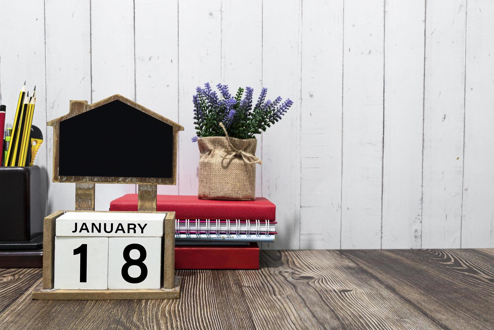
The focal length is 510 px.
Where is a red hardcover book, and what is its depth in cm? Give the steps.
Location: (203, 206)
Opposite edges: (111, 202), (275, 211)
Apparent size = √((275 − 111)² + (211 − 202)²) = 164 px
True size ≈ 19.2 cm
Depth = focal length × true size / apparent size = 510 × 19.2 / 164 = 59.7 cm
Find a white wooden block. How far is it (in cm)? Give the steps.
Location: (110, 224)
Opposite edges: (56, 224), (162, 224)
Apparent size = 162 − 56 = 106 px
True size ≈ 10.1 cm
Depth = focal length × true size / apparent size = 510 × 10.1 / 106 = 48.6 cm
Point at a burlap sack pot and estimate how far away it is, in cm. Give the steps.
Location: (227, 168)
Opposite edges: (224, 136), (230, 200)
Apparent size = √((230 − 224)² + (200 − 136)²) = 64 px
True size ≈ 7.7 cm
Depth = focal length × true size / apparent size = 510 × 7.7 / 64 = 61.4 cm
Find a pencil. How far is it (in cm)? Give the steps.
Location: (14, 125)
Opposite edges: (8, 165), (25, 81)
Apparent size = √((25 − 8)² + (165 − 81)²) = 86 px
True size ≈ 10.1 cm
Depth = focal length × true size / apparent size = 510 × 10.1 / 86 = 59.9 cm
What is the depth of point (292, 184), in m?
0.706
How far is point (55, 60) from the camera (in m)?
0.684
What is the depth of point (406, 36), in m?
0.719
